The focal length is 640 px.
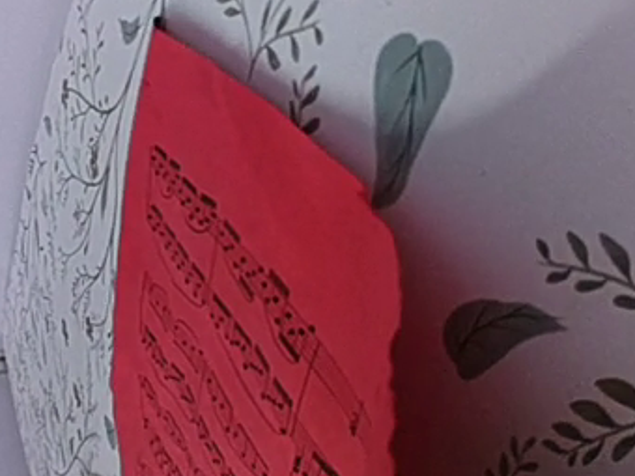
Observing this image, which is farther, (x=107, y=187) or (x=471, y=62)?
(x=107, y=187)

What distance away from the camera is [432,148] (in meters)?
0.100

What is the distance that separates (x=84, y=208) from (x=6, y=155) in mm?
194

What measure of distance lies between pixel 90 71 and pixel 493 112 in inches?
9.32

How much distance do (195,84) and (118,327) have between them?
0.419 ft

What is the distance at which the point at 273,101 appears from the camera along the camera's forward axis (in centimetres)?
13.9

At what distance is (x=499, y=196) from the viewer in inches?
3.50

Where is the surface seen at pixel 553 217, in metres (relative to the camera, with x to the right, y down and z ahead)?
(0.032, -0.002, 0.081)

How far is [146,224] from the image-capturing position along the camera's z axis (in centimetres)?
20.5

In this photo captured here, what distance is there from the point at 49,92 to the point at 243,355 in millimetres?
281

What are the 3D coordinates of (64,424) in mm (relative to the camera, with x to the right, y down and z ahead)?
(-186, 139, 432)

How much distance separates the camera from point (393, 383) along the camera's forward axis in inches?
4.40

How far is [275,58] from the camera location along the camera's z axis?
13.7cm

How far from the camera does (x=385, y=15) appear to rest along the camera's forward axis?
0.105 metres

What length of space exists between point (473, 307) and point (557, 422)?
22 mm

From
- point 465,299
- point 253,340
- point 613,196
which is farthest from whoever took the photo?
point 253,340

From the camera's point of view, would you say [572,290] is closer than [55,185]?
Yes

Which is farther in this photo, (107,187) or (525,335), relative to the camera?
(107,187)

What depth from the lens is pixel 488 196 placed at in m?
0.091

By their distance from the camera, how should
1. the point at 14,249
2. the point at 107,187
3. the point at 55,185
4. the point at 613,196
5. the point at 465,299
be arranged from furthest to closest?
the point at 14,249 > the point at 55,185 > the point at 107,187 > the point at 465,299 > the point at 613,196

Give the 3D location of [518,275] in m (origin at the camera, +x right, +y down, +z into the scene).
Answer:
(0.028, 0.006, 0.088)

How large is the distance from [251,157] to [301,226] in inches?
0.96

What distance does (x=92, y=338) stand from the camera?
0.311 meters
